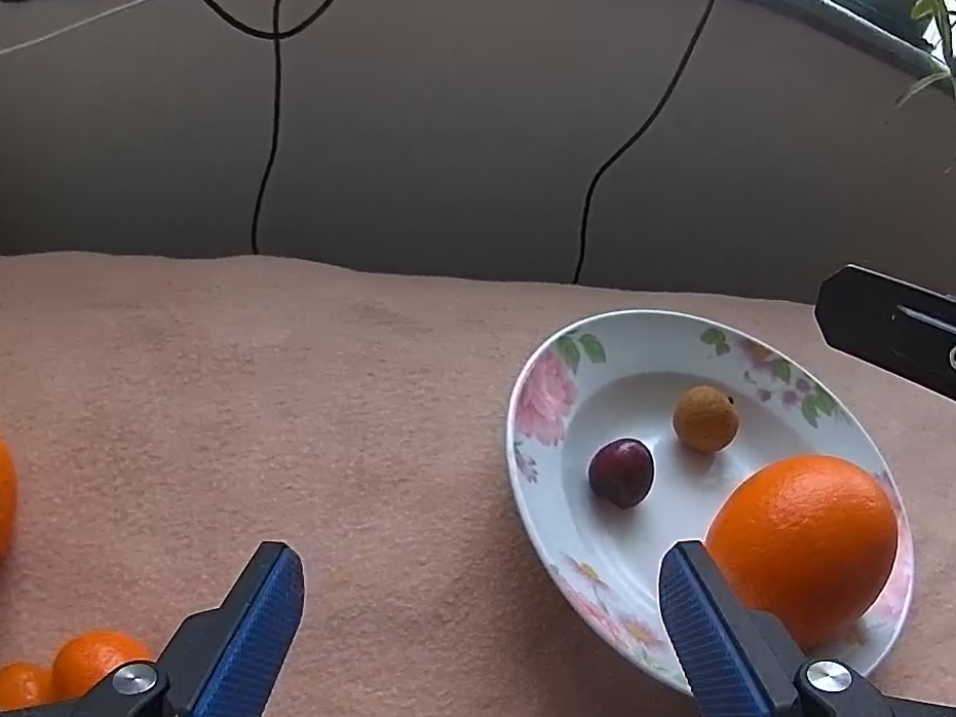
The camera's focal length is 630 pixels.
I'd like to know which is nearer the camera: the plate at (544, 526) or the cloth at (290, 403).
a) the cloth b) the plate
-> b
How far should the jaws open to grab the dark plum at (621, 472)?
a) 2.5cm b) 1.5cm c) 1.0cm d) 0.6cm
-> a
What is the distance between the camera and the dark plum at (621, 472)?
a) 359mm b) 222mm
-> b
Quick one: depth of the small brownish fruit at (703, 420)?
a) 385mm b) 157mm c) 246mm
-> c
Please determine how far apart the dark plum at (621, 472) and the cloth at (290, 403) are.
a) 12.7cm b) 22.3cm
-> a
